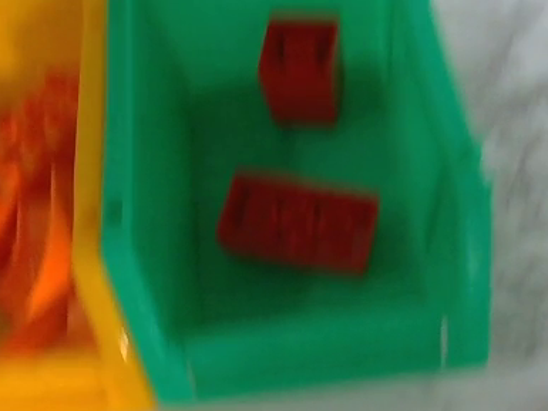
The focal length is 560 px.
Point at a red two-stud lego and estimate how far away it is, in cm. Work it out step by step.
Location: (298, 64)
Edge pixels: (299, 20), (299, 123)
Size in pixels = 123 - 20 = 103 px
True size ~ 4.4 cm
Depth = focal length * true size / size in pixels = 560 * 4.4 / 103 = 23.9 cm
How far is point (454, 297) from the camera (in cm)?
18.6
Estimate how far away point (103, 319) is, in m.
0.186
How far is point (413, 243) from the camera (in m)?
0.245
